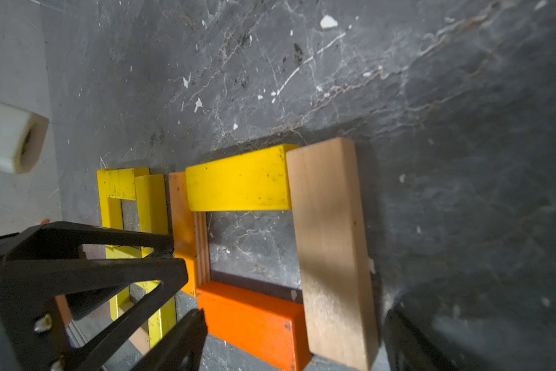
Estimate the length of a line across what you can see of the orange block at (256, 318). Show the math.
Actual size ≈ 3.5 cm
Edge pixels: (242, 349), (268, 296)
Size in the image = √((268 - 242)² + (349 - 296)²) = 59 px
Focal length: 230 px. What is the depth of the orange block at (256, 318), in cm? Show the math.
Distance = focal length × actual size / size in the image = 230 × 3.5 / 59 = 13.6 cm
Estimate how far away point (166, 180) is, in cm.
21.3
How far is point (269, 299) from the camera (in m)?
0.14
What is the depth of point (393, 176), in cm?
9.5
